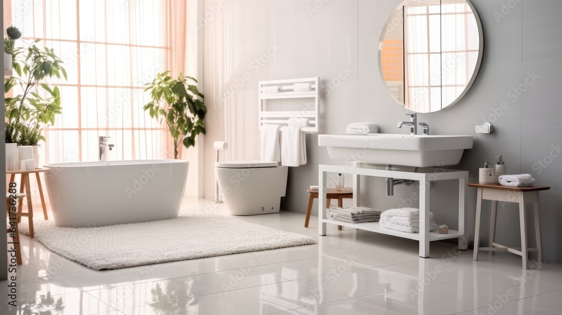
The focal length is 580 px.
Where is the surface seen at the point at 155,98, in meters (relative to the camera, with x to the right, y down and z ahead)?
(-1.51, -0.71, 6.96)

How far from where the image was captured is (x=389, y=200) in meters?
4.97

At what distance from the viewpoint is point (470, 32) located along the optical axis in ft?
14.1

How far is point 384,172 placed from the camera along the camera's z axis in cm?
429

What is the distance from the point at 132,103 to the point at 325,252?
3897mm

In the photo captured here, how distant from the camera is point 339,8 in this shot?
545 centimetres

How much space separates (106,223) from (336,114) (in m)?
2.34

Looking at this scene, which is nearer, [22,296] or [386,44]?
[22,296]

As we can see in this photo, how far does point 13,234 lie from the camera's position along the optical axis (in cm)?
372

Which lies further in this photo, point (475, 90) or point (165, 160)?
point (165, 160)

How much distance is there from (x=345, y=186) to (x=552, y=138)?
2.04 meters

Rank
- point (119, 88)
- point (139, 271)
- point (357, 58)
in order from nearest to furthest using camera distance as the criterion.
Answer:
1. point (139, 271)
2. point (357, 58)
3. point (119, 88)

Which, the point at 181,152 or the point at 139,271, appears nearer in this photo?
the point at 139,271

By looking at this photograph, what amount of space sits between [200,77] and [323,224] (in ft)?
10.8

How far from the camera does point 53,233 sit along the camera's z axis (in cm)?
471

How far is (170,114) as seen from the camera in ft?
22.7

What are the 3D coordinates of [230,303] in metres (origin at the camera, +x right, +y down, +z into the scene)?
(-0.26, 0.74, 2.94)

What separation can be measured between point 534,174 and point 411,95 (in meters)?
1.21

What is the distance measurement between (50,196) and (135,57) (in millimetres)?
2638

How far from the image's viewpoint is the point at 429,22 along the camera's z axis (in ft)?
15.1

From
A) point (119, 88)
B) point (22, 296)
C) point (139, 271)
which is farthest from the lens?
point (119, 88)

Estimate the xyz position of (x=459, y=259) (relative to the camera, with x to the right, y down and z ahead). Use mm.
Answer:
(1230, 703, 3979)

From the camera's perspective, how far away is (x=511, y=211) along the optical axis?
13.4 feet
